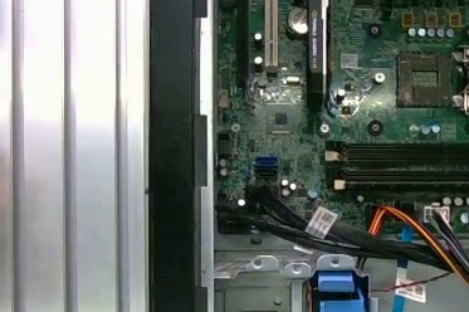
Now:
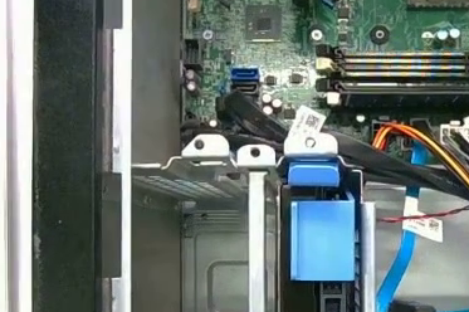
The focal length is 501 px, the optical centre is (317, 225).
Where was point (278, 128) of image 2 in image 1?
[299, 220]
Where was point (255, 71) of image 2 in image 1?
[275, 159]
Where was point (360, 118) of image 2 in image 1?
[360, 198]
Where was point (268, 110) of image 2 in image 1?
[286, 191]
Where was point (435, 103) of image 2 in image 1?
[420, 188]
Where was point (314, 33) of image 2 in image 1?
[323, 127]
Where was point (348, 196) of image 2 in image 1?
[360, 296]
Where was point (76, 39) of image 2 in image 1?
[178, 199]
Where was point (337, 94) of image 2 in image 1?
[342, 182]
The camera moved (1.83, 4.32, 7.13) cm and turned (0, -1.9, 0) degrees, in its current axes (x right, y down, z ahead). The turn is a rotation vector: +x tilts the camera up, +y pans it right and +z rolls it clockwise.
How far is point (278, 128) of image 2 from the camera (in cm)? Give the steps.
In image 1: (299, 220)
Lens distortion: small
Without the rotation = (299, 220) rotated by (0, 1.9, 0) degrees = (316, 220)
Shift in y = 220 − 128 = 92 px
Pixels from centre = 220 − 225 = -5 px
Depth = (focal length × move down − pixels from centre × move ahead) / shift = (501 × 4.32 − (-5) × 7.13) / 92 = (2164.32 − (-35.65)) / 92 = 2199.97 / 92 = 23.9 cm
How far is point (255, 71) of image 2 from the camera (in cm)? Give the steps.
In image 1: (275, 159)
Lens distortion: small
Without the rotation = (275, 159) rotated by (0, 1.9, 0) degrees = (292, 159)
Shift in y = 159 − 71 = 88 px
Pixels from centre = 159 − 225 = -66 px
Depth = (focal length × move down − pixels from centre × move ahead) / shift = (501 × 4.32 − (-66) × 7.13) / 88 = (2164.32 − (-470.58)) / 88 = 2634.9 / 88 = 29.9 cm
